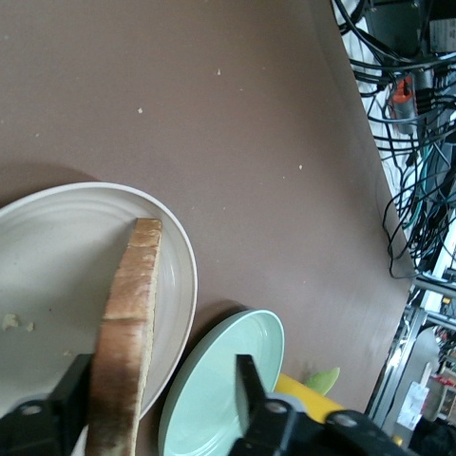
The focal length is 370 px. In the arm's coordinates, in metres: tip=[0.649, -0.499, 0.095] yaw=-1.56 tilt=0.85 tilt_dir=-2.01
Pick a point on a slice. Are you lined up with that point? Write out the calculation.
Slice: at (123, 355)
Going straight down, the gripper lands at: (60, 292)
Error right in the picture ≈ -0.024 m (measured in the arm's xy plane; from this camera angle, the point appears right of the landing spot)
Error up in the picture ≈ 0.026 m (measured in the arm's xy plane; from this camera angle, the point appears below the landing spot)
Picture right, in the arm's axes = (cos(yaw), sin(yaw)) = (cos(-1.56), sin(-1.56)) = (0.011, -1.000)
Picture up, in the arm's axes = (-sin(yaw), cos(yaw)) = (1.000, 0.011)
Move = error right × picture right + error up × picture up = -0.024 × (0.011, -1.000) + 0.026 × (1.000, 0.011) = (0.026, 0.024) m
Goal = tip + move = (0.649, -0.499) + (0.026, 0.024) = (0.675, -0.475) m
Length of the move = √(0.026² + 0.024²) = 0.035 m
Lined up (within 0.02 m)? 0.035 ≥ 0.02, so no
